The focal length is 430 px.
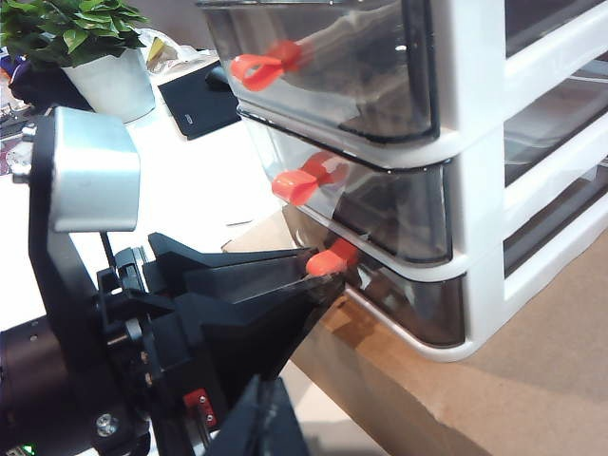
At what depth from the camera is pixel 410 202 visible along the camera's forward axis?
142 millimetres

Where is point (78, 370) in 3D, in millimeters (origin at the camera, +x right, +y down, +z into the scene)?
(-77, 48, 145)

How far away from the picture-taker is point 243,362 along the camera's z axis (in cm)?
18.0

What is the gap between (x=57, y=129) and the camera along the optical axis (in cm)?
12.5

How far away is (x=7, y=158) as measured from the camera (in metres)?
0.823

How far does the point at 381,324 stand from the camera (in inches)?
8.27

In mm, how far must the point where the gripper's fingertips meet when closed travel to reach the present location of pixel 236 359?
86

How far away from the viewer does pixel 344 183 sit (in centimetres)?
16.5

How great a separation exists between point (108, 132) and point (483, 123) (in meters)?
0.112

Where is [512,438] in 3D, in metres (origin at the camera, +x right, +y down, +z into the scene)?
(0.074, 0.077, 0.158)

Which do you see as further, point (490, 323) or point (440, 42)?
point (490, 323)

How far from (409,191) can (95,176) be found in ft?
0.307

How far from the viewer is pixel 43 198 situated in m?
0.121

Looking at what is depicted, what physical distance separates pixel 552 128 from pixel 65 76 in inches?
39.46

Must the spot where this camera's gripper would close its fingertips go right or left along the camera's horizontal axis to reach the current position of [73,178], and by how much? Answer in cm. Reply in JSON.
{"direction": "left", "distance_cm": 5.6}

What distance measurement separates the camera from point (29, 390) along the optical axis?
0.149 meters

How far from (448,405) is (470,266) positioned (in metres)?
0.060

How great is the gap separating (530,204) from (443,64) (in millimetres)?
84

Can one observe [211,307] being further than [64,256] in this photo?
Yes

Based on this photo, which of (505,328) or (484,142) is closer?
(484,142)

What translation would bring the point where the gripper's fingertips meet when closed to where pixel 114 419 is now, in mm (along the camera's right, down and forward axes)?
(-55, 26, 47)

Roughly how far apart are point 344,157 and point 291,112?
30 mm

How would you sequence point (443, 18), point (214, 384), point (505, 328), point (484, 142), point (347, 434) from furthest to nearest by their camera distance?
point (347, 434) > point (505, 328) > point (214, 384) > point (484, 142) > point (443, 18)

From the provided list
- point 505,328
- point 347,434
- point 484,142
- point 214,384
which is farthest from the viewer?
point 347,434

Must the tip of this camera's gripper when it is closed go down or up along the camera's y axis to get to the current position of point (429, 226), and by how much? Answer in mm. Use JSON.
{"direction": "up", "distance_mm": 37}

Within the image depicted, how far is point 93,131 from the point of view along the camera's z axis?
0.131m

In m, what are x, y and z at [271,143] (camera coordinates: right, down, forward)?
(-0.017, -0.037, 0.192)
